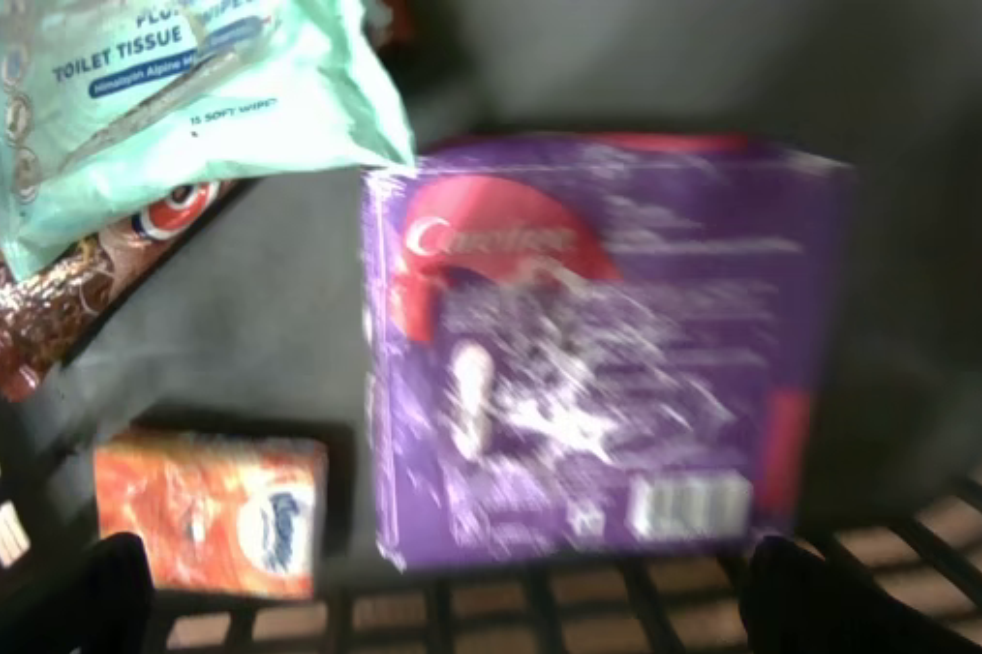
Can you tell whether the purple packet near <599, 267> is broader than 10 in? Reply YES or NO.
NO
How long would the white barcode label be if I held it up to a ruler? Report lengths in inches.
1.4
